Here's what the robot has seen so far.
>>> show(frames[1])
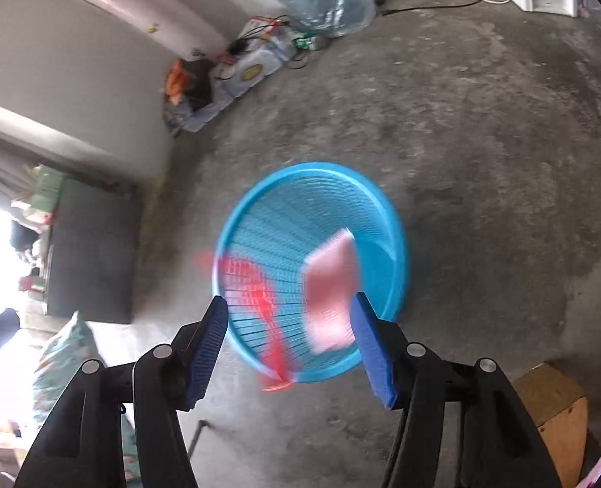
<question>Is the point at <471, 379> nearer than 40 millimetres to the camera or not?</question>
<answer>No</answer>
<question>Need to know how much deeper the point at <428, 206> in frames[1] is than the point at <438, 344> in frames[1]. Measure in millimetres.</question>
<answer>It's 55 millimetres deeper.</answer>
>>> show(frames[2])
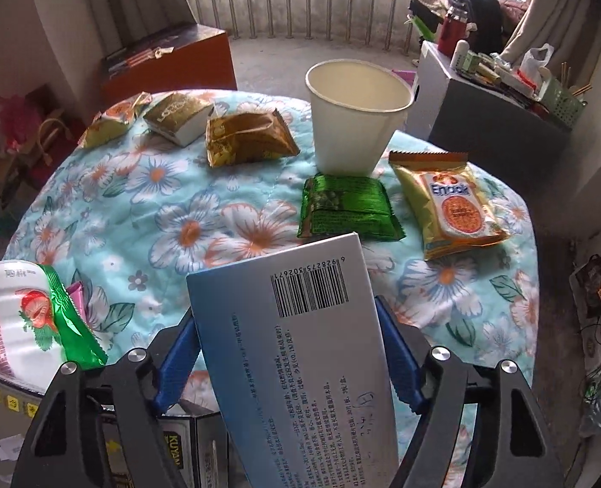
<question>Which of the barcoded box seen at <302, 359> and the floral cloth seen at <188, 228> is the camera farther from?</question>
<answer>Probably the floral cloth.</answer>
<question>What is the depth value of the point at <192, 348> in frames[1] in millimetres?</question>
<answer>Its depth is about 82 millimetres.</answer>
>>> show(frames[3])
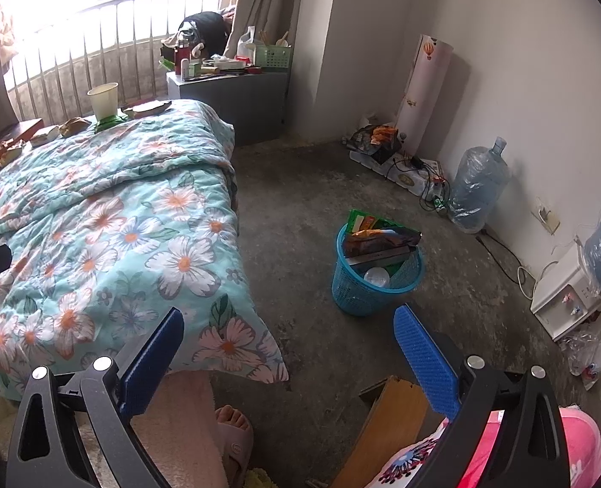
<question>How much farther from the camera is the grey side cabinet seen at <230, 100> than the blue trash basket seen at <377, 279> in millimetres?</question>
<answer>Roughly 474 millimetres.</answer>
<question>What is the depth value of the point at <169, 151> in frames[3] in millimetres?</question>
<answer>353 millimetres from the camera.</answer>
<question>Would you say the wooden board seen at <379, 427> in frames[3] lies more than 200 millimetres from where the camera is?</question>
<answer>Yes</answer>
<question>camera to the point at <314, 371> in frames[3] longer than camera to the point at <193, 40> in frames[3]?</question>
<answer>No</answer>
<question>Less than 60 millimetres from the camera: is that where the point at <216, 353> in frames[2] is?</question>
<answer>No</answer>
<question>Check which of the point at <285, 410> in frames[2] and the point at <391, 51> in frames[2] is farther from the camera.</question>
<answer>The point at <391, 51> in frames[2] is farther.</answer>
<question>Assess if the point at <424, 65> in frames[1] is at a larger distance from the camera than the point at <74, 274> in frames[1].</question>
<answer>No</answer>
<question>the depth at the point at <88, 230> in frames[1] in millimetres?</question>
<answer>Roughly 813 millimetres.</answer>
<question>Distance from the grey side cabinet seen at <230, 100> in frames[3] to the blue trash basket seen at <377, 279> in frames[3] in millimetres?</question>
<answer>That's roughly 1055 millimetres.</answer>
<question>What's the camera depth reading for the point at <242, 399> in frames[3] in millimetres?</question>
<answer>It's 575 millimetres away.</answer>
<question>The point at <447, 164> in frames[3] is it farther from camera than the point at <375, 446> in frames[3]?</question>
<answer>Yes</answer>
